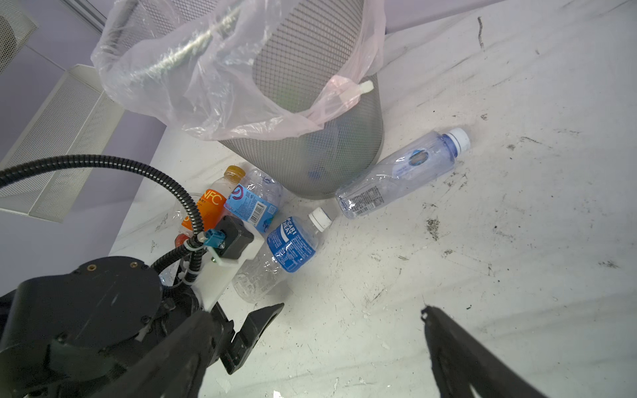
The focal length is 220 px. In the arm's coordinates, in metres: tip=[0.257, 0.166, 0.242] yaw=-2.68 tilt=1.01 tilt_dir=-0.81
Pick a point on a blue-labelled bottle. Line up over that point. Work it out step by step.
Blue-labelled bottle: pixel (293, 245)
Going straight down, the gripper lands at: (390, 316)
Offset right in the image ≈ -0.105 m
Offset up in the image ≈ 0.081 m
Image right, in the arm's axes = (cos(yaw), sin(yaw)) = (cos(-2.68), sin(-2.68)) = (-0.895, -0.445)
Image up, in the arm's axes = (-sin(yaw), cos(yaw)) = (0.445, -0.895)
Move = offset right × image right + offset up × image up = -0.105 × (-0.895, -0.445) + 0.081 × (0.445, -0.895) = (0.130, -0.026) m
New position = tip + move = (0.257, 0.166) + (0.130, -0.026) = (0.387, 0.140) m
Distance to move = √(0.130² + (-0.026)²) = 0.133 m
Lined up before the move (within 0.02 m)? 0.133 ≥ 0.02, so no
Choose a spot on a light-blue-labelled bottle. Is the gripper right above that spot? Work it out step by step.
Light-blue-labelled bottle: pixel (253, 203)
Going straight down, the gripper lands at: (390, 316)
Offset right in the image ≈ -0.192 m
Offset up in the image ≈ 0.160 m
Image right, in the arm's axes = (cos(yaw), sin(yaw)) = (cos(-2.68), sin(-2.68)) = (-0.895, -0.445)
Image up, in the arm's axes = (-sin(yaw), cos(yaw)) = (0.445, -0.895)
Move = offset right × image right + offset up × image up = -0.192 × (-0.895, -0.445) + 0.160 × (0.445, -0.895) = (0.243, -0.058) m
New position = tip + move = (0.257, 0.166) + (0.243, -0.058) = (0.500, 0.108) m
Distance to move = √(0.243² + (-0.058)²) = 0.250 m
Lined up (within 0.02 m)? 0.250 ≥ 0.02, so no
